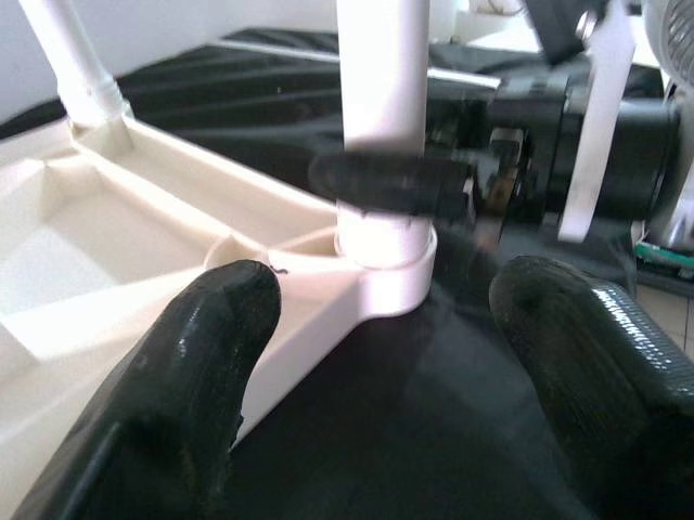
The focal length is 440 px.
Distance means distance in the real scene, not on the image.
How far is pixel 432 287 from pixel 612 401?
21.7 centimetres

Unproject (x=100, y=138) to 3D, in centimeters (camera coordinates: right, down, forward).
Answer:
(-21.3, -10.2, 37.6)

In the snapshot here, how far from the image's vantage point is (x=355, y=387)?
0.232 meters

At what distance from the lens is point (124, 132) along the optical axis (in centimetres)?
37.7

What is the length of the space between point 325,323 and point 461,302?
0.088 m

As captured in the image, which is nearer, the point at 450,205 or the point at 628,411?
the point at 628,411

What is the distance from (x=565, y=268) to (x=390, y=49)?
0.121 m

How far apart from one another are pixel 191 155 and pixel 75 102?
0.116 m

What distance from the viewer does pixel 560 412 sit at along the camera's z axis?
0.075 m

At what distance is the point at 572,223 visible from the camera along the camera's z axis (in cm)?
16.6

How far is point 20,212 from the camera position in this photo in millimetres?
329

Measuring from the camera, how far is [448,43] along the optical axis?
2.168ft

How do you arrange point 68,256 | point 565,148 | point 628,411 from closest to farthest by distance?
point 628,411 < point 565,148 < point 68,256

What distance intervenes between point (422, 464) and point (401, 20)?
0.611 feet

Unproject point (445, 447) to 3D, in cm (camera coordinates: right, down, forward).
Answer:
(4.5, 8.9, 20.4)

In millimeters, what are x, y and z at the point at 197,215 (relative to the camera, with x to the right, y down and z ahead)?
(-100, -28, 291)

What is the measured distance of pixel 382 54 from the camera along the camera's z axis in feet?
0.556

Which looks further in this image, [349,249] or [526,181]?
[349,249]

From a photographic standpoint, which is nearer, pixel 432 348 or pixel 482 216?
pixel 482 216

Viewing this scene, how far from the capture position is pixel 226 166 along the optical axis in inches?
12.64

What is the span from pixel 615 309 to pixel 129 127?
401 mm

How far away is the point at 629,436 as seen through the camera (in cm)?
6.1

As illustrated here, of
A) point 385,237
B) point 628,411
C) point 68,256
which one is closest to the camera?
point 628,411
